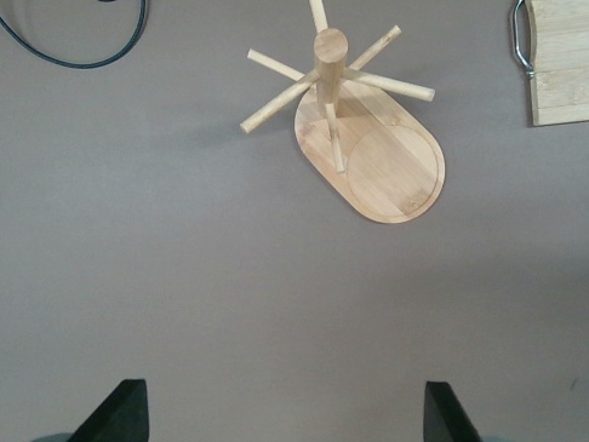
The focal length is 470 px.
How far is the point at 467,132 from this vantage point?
611 millimetres

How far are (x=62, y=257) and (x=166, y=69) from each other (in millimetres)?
293

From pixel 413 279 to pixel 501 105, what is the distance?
0.256 m

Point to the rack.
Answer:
[342,105]

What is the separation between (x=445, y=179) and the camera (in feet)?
2.024

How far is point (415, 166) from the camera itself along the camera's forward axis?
60.8 cm

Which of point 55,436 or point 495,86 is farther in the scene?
point 55,436

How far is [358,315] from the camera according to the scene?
2.092ft

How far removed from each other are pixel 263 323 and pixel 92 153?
32.7 centimetres

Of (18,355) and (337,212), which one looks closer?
(337,212)

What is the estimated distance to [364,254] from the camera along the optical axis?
2.070 feet

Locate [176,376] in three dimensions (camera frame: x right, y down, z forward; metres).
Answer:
(-0.165, 0.218, 0.659)

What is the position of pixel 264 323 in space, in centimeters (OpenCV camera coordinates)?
(-4.0, 14.2, 64.6)

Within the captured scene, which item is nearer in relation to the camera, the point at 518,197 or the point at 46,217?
the point at 518,197

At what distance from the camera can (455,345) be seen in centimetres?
63.2

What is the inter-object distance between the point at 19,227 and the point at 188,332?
0.894ft

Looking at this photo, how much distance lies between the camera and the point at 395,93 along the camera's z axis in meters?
0.613

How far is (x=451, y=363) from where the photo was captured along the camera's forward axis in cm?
63.4
